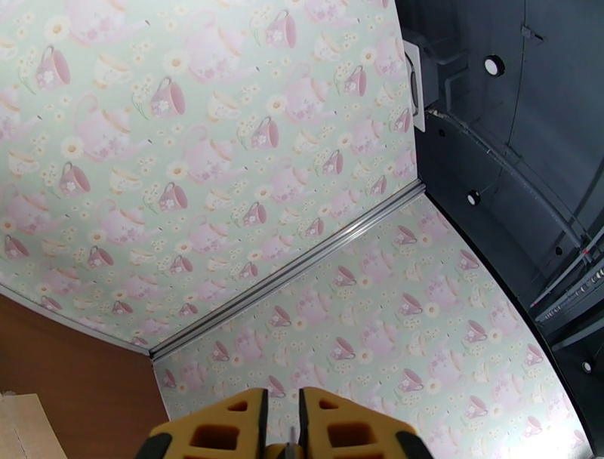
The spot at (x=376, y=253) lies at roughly 836 mm from the camera.
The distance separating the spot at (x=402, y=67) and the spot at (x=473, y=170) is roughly 3480 mm.
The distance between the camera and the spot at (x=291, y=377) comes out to 743 mm.
